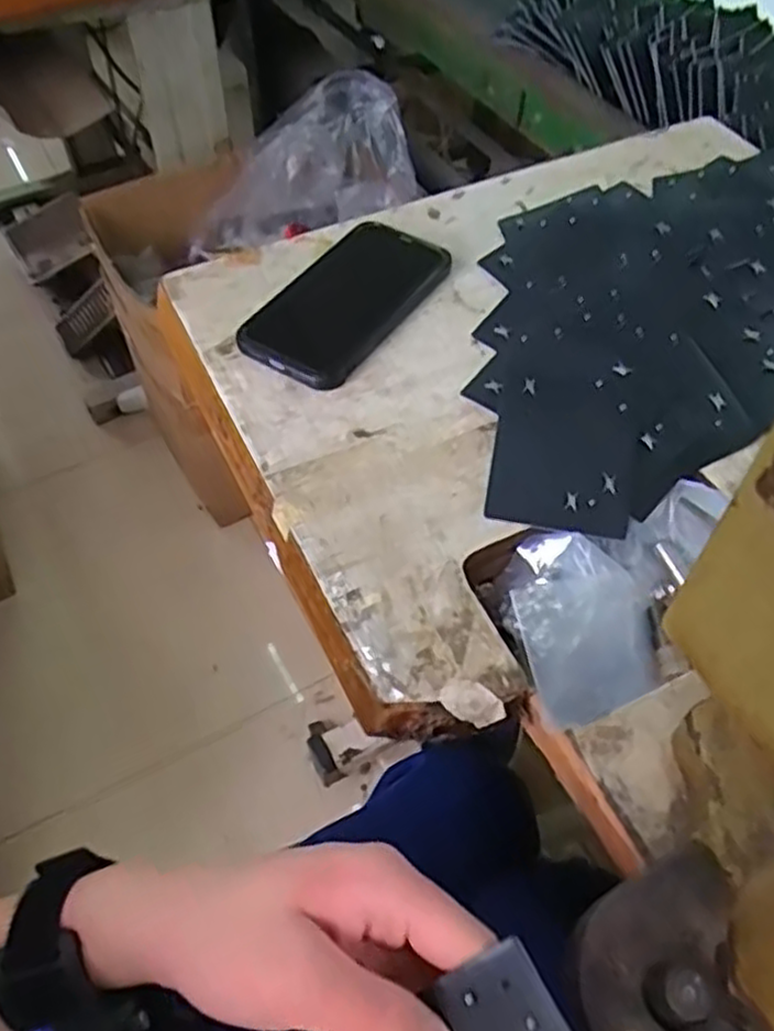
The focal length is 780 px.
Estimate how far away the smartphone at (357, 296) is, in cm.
51.7
